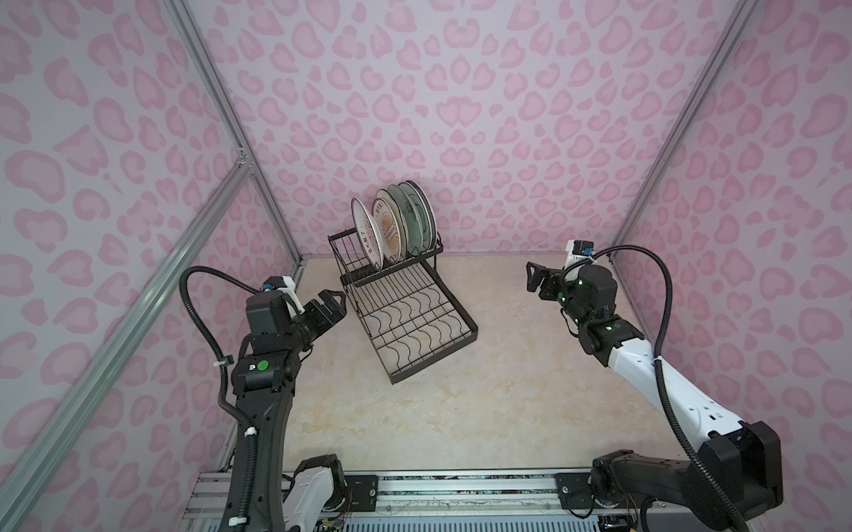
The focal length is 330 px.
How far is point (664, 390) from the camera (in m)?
0.47
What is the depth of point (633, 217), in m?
1.12
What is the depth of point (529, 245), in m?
1.25
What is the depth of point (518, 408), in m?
0.87
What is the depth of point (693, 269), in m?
0.90
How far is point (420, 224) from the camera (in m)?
0.83
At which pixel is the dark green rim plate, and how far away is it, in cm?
(434, 230), 85.6 cm
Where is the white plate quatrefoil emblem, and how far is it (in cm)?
(427, 242), 88.4 cm
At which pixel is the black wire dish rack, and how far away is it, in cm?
(421, 320), 103.5 cm
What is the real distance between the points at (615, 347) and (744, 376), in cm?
45.1
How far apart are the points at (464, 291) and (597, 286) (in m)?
0.58
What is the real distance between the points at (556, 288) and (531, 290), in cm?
5.6
